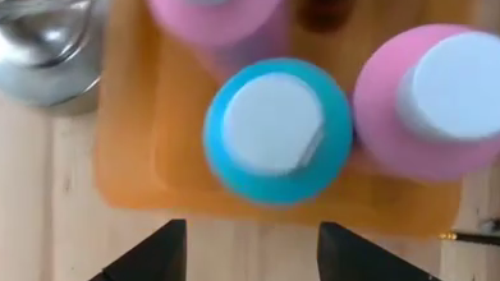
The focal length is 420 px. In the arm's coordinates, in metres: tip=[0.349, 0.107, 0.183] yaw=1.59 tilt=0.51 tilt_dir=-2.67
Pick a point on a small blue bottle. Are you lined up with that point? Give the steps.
Small blue bottle: pixel (278, 136)
Going straight down, the gripper lands at: (293, 230)
Gap right in the picture ≈ 0.007 m (measured parallel to the ground, though from here the point appears left of the landing spot)
Gap up in the picture ≈ 0.030 m
Picture right, in the arm's axes = (cos(yaw), sin(yaw)) = (cos(1.59), sin(1.59)) = (-0.019, 1.000)
Picture up, in the arm's axes = (-sin(yaw), cos(yaw)) = (-1.000, -0.019)
Move = gap right × picture right + gap up × picture up = 0.007 × (-0.019, 1.000) + 0.030 × (-1.000, -0.019) = (-0.030, 0.006) m
Target = tip + move = (0.349, 0.107) + (-0.030, 0.006) = (0.319, 0.113) m
Distance to move = √((-0.030)² + 0.006²) = 0.031 m
Lined up (within 0.02 m)? 0.031 ≥ 0.02, so no
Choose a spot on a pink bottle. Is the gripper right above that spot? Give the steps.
Pink bottle: pixel (441, 91)
Going straight down, the gripper lands at: (293, 230)
Gap right in the picture ≈ 0.048 m
Gap up in the picture ≈ 0.039 m
Picture right, in the arm's axes = (cos(yaw), sin(yaw)) = (cos(1.59), sin(1.59)) = (-0.019, 1.000)
Picture up, in the arm's axes = (-sin(yaw), cos(yaw)) = (-1.000, -0.019)
Move = gap right × picture right + gap up × picture up = 0.048 × (-0.019, 1.000) + 0.039 × (-1.000, -0.019) = (-0.040, 0.047) m
Target = tip + move = (0.349, 0.107) + (-0.040, 0.047) = (0.309, 0.154) m
Distance to move = √((-0.040)² + 0.047²) = 0.062 m
Lined up (within 0.02 m)? 0.062 ≥ 0.02, so no
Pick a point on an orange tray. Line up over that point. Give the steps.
Orange tray: pixel (157, 91)
Going straight down, the gripper lands at: (293, 230)
Gap right in the picture ≈ -0.090 m
Gap up in the picture ≈ 0.097 m
Picture right, in the arm's axes = (cos(yaw), sin(yaw)) = (cos(1.59), sin(1.59)) = (-0.019, 1.000)
Picture up, in the arm's axes = (-sin(yaw), cos(yaw)) = (-1.000, -0.019)
Move = gap right × picture right + gap up × picture up = -0.090 × (-0.019, 1.000) + 0.097 × (-1.000, -0.019) = (-0.095, -0.092) m
Target = tip + move = (0.349, 0.107) + (-0.095, -0.092) = (0.254, 0.015) m
Distance to move = √((-0.095)² + (-0.092)²) = 0.132 m
Lined up to begin with (within 0.02 m)? 0.132 ≥ 0.02, so no
